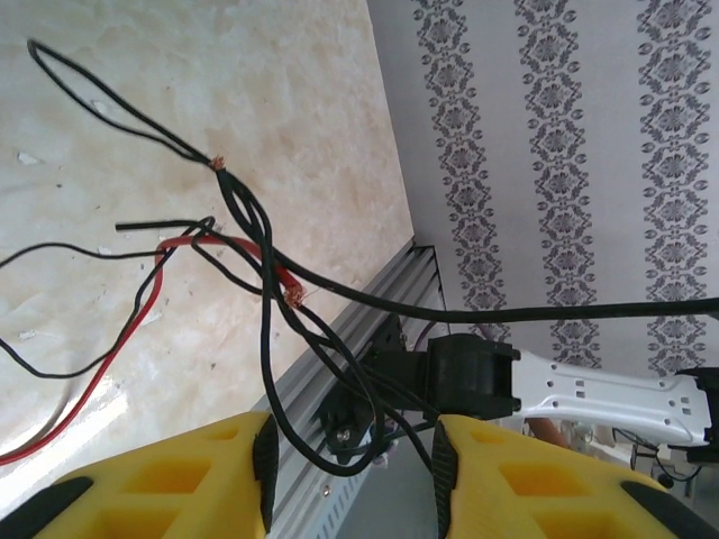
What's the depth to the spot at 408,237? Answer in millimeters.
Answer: 641 mm
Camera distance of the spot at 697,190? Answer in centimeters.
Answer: 56.5 cm
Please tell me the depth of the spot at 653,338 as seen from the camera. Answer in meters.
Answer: 0.658 m
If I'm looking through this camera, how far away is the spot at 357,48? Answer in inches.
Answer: 21.0 in
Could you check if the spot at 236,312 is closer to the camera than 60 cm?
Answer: yes
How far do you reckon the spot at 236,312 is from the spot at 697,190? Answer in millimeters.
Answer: 601 mm
